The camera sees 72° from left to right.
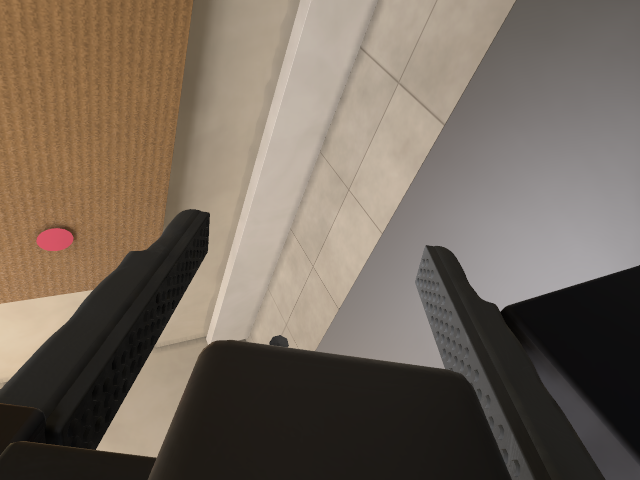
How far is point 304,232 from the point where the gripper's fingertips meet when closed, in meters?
2.11

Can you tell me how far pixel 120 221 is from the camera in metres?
1.76

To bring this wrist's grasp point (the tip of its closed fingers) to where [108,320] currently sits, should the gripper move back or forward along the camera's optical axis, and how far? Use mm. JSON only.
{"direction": "back", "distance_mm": 71}

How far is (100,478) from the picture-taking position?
0.06 meters

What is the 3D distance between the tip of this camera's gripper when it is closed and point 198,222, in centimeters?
4.4

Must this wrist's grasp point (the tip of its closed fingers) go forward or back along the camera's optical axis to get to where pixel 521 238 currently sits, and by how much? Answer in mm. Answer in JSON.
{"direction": "forward", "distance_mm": 208}

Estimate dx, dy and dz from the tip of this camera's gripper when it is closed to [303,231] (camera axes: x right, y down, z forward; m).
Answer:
(-0.084, -0.047, 2.115)

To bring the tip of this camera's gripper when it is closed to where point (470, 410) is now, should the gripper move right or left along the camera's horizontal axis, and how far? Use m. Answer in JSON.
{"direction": "right", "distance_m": 0.017}

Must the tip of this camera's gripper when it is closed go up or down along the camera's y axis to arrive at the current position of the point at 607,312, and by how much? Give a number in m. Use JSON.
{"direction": "down", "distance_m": 0.021}

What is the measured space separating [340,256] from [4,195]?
4.236ft

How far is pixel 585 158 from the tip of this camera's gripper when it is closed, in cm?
26.1

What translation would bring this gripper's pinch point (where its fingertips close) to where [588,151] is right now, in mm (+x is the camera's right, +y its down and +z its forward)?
(199, -68, 156)

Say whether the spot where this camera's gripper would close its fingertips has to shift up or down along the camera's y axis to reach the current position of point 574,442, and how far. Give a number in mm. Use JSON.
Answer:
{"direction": "down", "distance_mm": 37}

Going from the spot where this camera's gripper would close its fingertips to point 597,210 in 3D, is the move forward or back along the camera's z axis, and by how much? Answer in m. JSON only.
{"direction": "forward", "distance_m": 0.155}

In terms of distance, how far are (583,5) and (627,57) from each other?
52mm

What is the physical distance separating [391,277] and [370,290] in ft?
0.15

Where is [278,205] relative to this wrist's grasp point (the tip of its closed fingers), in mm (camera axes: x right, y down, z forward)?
(-206, -176, 2047)

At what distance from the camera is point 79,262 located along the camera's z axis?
71.44 inches

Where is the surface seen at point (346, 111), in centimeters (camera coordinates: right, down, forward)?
(11.3, -54.7, 188.0)

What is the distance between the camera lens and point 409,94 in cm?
156.9
